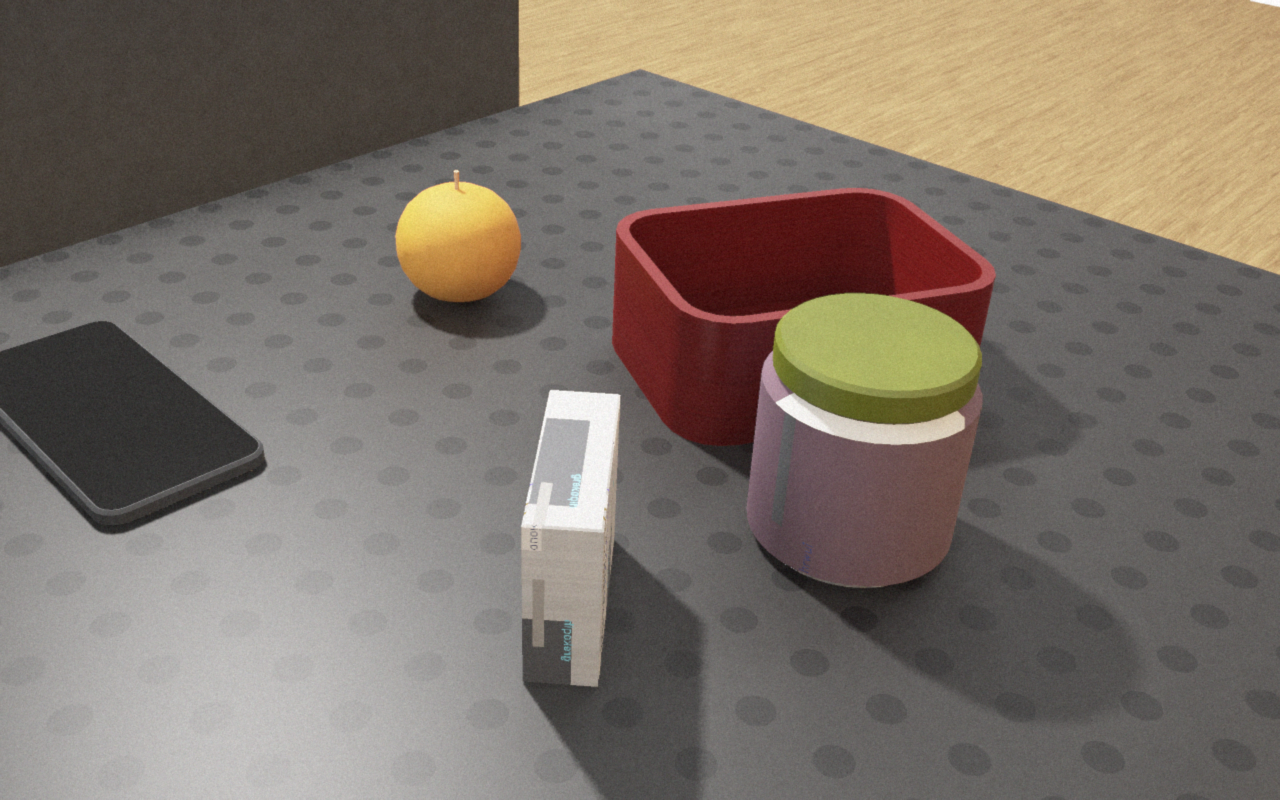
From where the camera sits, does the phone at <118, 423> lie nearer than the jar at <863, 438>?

Nope

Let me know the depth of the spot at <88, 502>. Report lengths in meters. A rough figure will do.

Close to 0.52m.

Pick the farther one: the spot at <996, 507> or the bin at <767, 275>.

The bin at <767, 275>, it's more distant.

